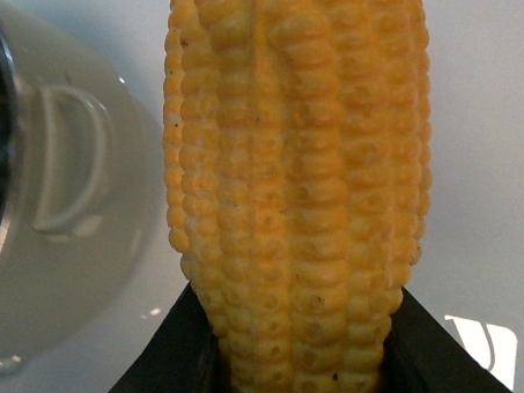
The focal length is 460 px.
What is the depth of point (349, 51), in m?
0.066
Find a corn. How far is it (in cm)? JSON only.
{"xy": [299, 131], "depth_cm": 6.5}
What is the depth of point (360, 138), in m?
0.066
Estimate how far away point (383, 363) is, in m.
0.072
